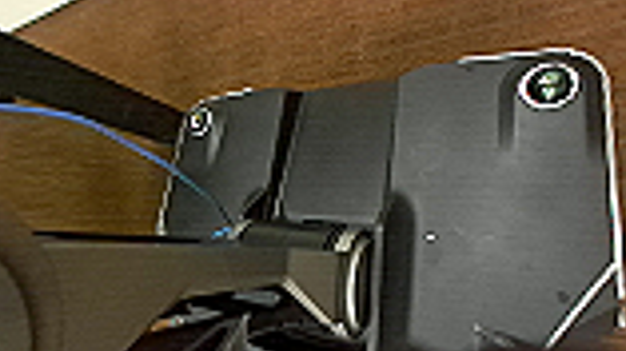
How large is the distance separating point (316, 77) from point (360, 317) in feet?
1.98

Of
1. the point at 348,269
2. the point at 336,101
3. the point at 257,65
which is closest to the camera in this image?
the point at 348,269

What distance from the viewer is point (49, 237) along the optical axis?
19.0cm

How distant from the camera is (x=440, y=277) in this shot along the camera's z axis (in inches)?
16.32

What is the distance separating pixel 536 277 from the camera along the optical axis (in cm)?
38.2

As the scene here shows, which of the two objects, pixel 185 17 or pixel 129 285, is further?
pixel 185 17

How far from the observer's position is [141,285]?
0.623 feet

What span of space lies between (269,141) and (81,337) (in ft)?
1.48

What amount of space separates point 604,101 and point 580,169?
79mm

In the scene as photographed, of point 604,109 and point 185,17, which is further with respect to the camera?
point 185,17

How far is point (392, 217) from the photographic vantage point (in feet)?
1.48

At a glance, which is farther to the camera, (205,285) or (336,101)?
(336,101)

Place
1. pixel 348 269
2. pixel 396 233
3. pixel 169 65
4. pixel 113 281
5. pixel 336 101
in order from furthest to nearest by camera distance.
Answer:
pixel 169 65, pixel 336 101, pixel 396 233, pixel 348 269, pixel 113 281

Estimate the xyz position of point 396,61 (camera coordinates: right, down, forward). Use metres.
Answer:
(0.172, -0.234, 0.746)

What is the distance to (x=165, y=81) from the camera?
1.05m

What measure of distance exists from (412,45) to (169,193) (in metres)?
0.56

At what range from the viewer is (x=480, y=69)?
0.46 m

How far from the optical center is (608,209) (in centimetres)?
37.0

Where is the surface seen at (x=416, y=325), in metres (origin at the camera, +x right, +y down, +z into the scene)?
(0.117, 0.170, 0.409)

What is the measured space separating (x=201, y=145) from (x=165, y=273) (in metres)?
0.48

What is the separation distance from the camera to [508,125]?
432 millimetres

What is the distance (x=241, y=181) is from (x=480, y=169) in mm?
355

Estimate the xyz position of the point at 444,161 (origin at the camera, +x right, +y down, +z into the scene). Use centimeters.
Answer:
(16.3, -1.7, 45.1)
